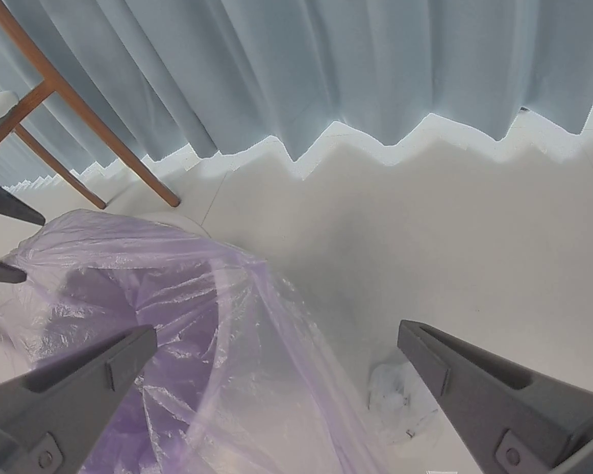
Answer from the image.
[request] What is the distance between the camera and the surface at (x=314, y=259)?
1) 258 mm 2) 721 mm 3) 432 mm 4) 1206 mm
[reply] 3
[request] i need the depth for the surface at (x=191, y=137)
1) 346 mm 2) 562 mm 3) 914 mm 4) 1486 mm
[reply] 2
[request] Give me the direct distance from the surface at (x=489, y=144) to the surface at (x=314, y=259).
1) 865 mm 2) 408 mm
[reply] 2
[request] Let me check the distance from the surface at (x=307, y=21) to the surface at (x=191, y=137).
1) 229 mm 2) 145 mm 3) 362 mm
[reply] 3
